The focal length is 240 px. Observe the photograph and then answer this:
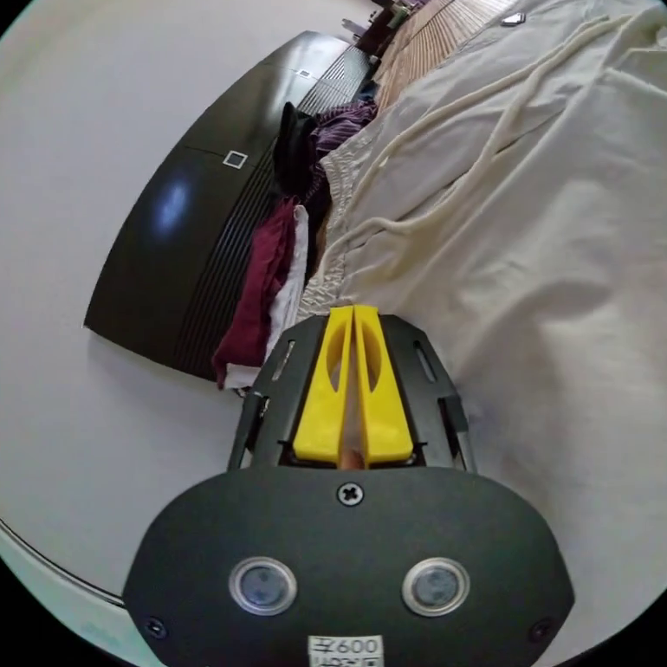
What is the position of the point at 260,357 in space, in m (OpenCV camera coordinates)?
(-0.148, 0.049, 0.486)

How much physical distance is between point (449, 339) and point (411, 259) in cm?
10.2

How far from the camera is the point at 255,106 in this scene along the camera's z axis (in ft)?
3.552

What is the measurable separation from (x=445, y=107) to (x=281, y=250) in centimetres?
45.2

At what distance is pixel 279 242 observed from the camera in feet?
1.853

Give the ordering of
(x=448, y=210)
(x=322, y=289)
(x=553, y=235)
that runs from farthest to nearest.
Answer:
(x=322, y=289)
(x=448, y=210)
(x=553, y=235)

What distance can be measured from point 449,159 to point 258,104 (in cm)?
166.6

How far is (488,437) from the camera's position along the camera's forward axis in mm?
114

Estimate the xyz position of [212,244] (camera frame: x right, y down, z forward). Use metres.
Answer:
(-0.610, -0.428, 1.090)

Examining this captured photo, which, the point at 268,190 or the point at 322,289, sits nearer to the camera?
the point at 322,289

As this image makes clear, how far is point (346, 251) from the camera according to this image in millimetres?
341

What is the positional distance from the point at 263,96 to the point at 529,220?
1.860 meters

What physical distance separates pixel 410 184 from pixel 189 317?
1149mm

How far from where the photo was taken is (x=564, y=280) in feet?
0.314

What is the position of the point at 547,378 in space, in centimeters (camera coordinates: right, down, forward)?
(10.8, 2.6, 9.4)

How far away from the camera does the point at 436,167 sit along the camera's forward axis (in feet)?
0.707

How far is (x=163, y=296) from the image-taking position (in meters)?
1.035

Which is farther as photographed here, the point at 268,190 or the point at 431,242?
the point at 268,190

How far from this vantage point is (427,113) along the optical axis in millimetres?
224

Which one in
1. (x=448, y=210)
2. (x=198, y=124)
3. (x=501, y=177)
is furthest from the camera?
(x=198, y=124)

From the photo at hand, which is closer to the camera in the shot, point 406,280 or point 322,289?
point 406,280

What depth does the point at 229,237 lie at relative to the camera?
1.111 metres

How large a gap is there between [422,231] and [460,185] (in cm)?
5.8
